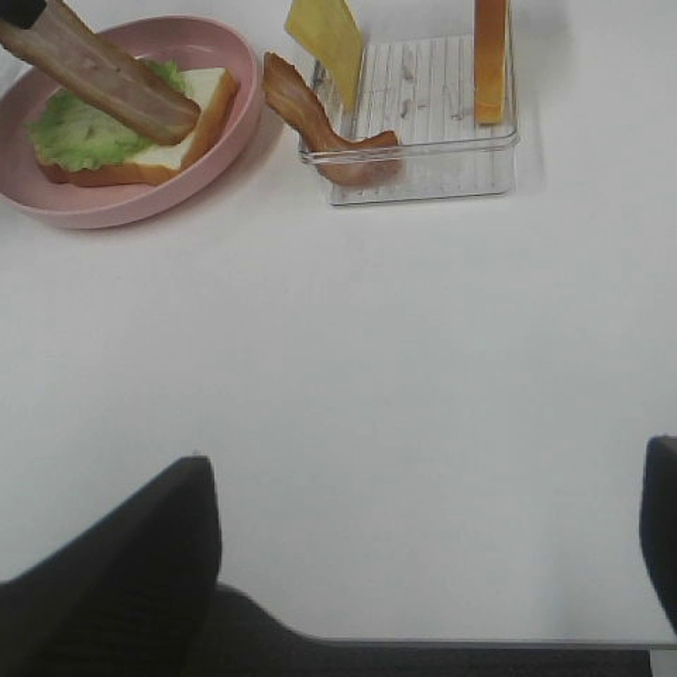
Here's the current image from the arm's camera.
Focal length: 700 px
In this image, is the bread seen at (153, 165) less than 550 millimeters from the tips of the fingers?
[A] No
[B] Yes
[B] Yes
